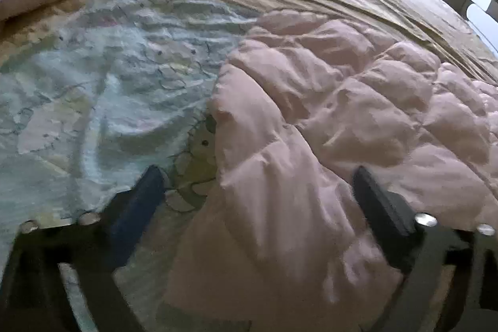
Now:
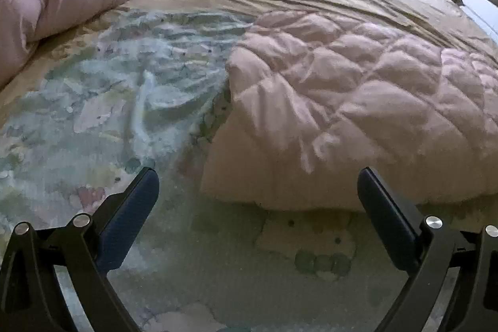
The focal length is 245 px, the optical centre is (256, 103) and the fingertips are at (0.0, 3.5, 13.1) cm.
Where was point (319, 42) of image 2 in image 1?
[350, 68]
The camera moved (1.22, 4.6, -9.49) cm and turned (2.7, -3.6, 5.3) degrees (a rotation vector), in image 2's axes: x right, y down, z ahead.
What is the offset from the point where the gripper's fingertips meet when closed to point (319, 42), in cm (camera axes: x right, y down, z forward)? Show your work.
In image 1: (350, 68)
Lens distortion: small
With the camera's turn undone = (350, 68) rotated by (-2.7, 3.6, -5.3) degrees = (364, 70)
Parallax in x = 364 - 319 = 45 px
Pixels from centre = 364 - 256 = 108 px
Depth = (focal length * move right - pixels from centre * move ahead) / parallax = (245 * 1.22 - 108 * (-9.49)) / 45 = (298.9 - (-1024.92)) / 45 = 1323.82 / 45 = 29.4 cm
Right of the camera ~ 7.9 cm
Down from the camera ~ -7.6 cm
Offset = (right, down, depth) - fingertips = (7.9, -7.6, 29.4) - (0.0, 3.5, 13.1) = (7.9, -11.1, 16.3) cm
If I closed now, would that point be between the fingertips? no
